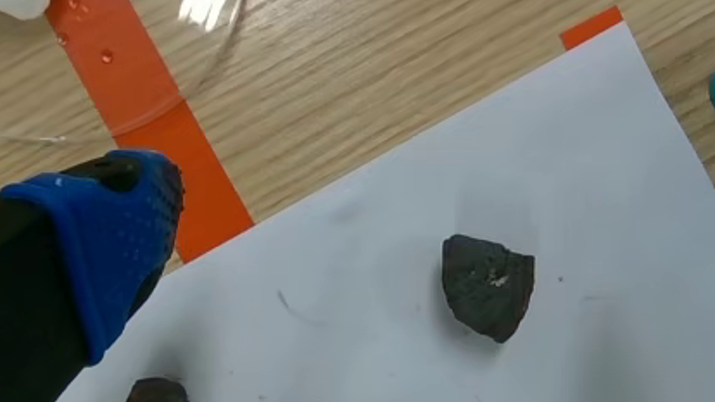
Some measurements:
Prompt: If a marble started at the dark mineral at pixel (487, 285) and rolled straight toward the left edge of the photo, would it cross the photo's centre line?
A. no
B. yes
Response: B

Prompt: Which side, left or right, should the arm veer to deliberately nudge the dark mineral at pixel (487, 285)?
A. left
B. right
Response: B

